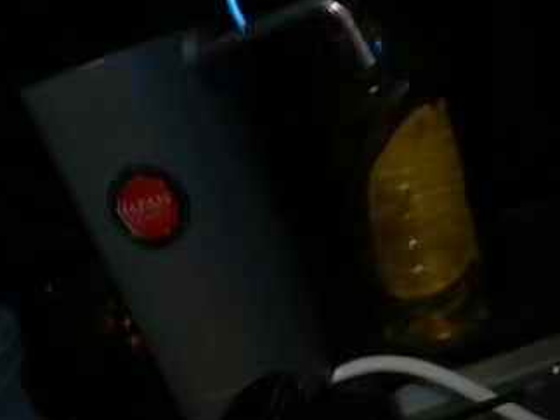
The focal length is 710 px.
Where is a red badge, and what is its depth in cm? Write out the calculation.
Location: (148, 203)
Opposite edges: (127, 174), (171, 240)
Apparent size = √((171 - 127)² + (240 - 174)²) = 79 px
True size ≈ 4.2 cm
Distance = focal length · true size / apparent size = 710 · 4.2 / 79 = 37.7 cm
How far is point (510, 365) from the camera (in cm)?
47.8
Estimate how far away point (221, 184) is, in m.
0.390
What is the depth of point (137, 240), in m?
0.385
